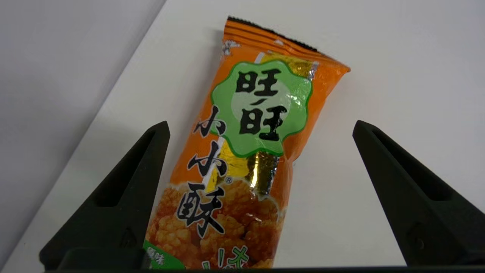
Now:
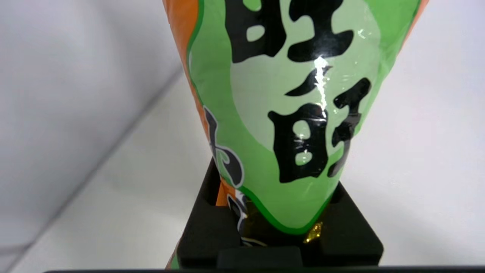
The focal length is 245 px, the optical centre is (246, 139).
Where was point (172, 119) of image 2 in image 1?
[108, 137]
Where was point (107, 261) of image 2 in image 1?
out of view
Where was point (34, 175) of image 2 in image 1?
out of view
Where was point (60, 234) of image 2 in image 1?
out of view
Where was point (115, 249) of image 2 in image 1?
out of view
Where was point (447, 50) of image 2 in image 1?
out of view
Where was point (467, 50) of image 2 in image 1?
out of view
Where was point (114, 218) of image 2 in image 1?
out of view
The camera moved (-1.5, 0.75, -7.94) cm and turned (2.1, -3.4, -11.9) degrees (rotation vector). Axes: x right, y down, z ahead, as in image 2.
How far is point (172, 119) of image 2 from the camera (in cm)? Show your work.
Match in image 1: (108, 137)
Lens distortion: small
Corrected for the turn = (108, 137) rotated by (-2.1, 3.4, 11.9) degrees = (129, 120)
Shift in x = 129 - 172 = -43 px
Pixels from centre = 129 - 246 = -117 px
Depth = (focal length × move right - pixels from centre × move ahead) / shift = (245 × (-1.5) - (-117) × (-7.94)) / (-43) = (-367.5 - 928.98) / (-43) = -1296.48 / (-43) = 30.2 cm
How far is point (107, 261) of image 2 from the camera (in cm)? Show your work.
Match in image 1: out of view, so can't triangulate
Depth ≈ 25.5 cm
